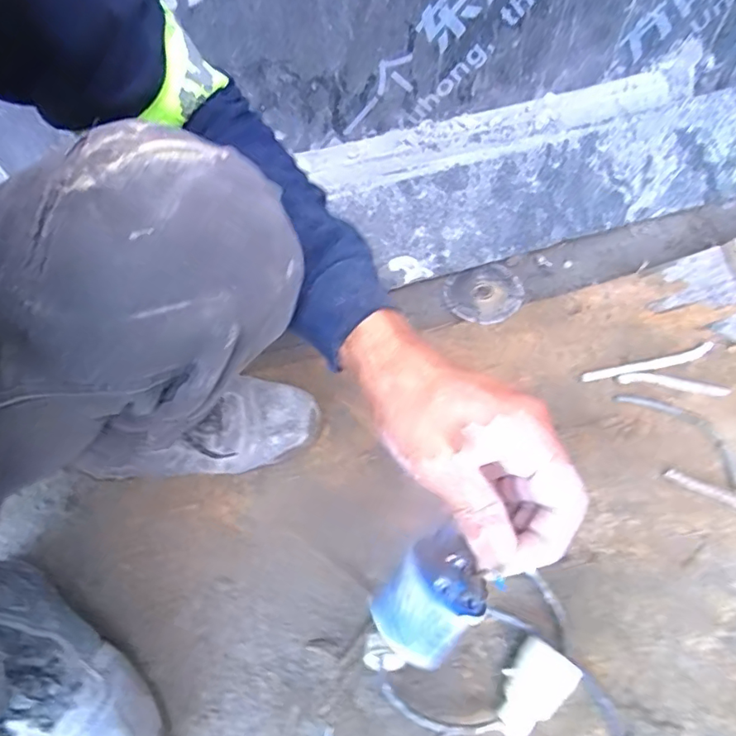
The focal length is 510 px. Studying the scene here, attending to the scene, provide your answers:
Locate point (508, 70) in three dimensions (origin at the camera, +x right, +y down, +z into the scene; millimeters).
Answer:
(191, -402, 683)

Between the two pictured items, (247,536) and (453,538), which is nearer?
(453,538)

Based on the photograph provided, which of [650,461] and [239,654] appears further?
[650,461]

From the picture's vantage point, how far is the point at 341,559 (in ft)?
1.798

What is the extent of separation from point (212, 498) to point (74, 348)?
0.407 metres

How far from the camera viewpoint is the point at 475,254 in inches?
28.43

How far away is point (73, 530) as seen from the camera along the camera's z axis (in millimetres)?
588

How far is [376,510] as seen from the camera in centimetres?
57.2

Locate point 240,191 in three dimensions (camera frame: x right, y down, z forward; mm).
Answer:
(-56, -78, 223)

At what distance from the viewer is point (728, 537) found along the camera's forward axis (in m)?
0.521

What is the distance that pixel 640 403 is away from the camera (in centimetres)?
61.2

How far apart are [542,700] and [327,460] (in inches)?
12.50

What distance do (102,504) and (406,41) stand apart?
0.658 metres

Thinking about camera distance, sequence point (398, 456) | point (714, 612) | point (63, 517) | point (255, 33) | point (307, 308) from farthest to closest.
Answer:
point (63, 517), point (255, 33), point (714, 612), point (307, 308), point (398, 456)

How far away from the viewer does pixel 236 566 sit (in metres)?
0.557

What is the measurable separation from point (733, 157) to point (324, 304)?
0.782 m

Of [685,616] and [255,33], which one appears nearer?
[685,616]

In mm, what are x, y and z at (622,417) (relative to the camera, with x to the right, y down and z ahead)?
(305, 59, 605)

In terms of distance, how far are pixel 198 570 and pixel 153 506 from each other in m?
0.095

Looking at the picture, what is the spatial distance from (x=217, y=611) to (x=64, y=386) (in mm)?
379

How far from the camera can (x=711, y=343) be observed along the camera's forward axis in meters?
0.642

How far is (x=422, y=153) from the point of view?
2.250 feet

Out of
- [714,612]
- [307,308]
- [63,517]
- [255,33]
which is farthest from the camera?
[63,517]
